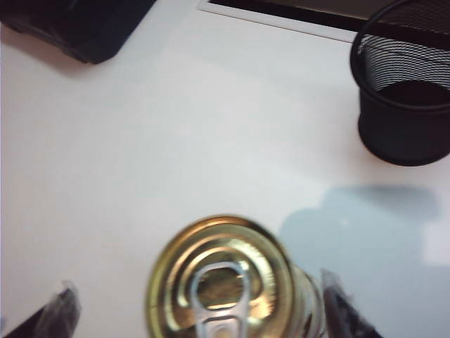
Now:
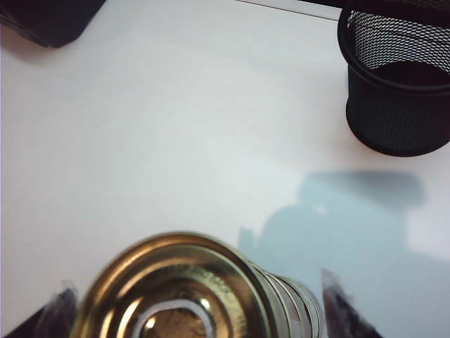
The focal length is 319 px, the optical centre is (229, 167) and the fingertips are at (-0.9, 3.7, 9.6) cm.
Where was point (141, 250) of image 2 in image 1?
[197, 227]
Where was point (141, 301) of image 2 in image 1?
[197, 262]
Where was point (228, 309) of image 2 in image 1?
[259, 268]
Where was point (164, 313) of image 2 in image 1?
[214, 270]
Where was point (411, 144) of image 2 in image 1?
[416, 155]
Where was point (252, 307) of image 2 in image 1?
[278, 267]
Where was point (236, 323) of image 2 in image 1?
[265, 277]
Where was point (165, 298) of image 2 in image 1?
[214, 261]
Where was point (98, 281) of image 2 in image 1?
[168, 245]
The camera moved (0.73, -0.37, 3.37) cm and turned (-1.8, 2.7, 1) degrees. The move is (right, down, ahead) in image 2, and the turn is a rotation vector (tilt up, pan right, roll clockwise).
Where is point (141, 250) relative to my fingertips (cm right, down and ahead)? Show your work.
Same point in image 1: (197, 227)
Lens distortion: small
Without the rotation = (197, 227) rotated by (1.8, -2.7, -1) degrees = (183, 218)
Parallax in x = 183 − 141 = 42 px
Pixels from centre = 183 − 229 = -46 px
Depth = (focal length × move right − pixels from centre × move ahead) ÷ parallax = (319 × 0.73 − (-46) × 3.37) ÷ 42 = (232.87 − (-155.02)) ÷ 42 = 387.89 ÷ 42 = 9.2 cm
Right of the camera = (x − centre x) × depth ÷ focal length = (141 − 229) × 9.2 ÷ 319 = -2.5 cm
Down from the camera = (y − centre y) × depth ÷ focal length = (250 − 167) × 9.2 ÷ 319 = 2.4 cm
From the fingertips = (right, down, depth) − fingertips = (-2.5, 2.4, 9.2) − (-0.9, 3.7, 9.6) = (-1.6, -1.3, -0.4) cm
Between the fingers? maybe
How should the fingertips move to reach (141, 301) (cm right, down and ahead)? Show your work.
Same point in image 1: (197, 262)
Lens distortion: small
Without the rotation = (197, 262) rotated by (1.8, -2.7, -1) degrees = (184, 252)
Parallax in y = 252 − 301 = -49 px
Pixels from centre = 252 − 167 = 85 px
Depth = (focal length × move down − pixels from centre × move ahead) ÷ parallax = (319 × (-0.37) − 85 × 3.37) ÷ (-49) = (-118.03 − 286.45) ÷ (-49) = -404.48 ÷ (-49) = 8.3 cm
Right of the camera = (x − centre x) × depth ÷ focal length = (141 − 229) × 8.3 ÷ 319 = -2.3 cm
Down from the camera = (y − centre y) × depth ÷ focal length = (301 − 167) × 8.3 ÷ 319 = 3.5 cm
From the fingertips = (right, down, depth) − fingertips = (-2.3, 3.5, 8.3) − (-0.9, 3.7, 9.6) = (-1.4, -0.2, -1.3) cm
Between the fingers? yes
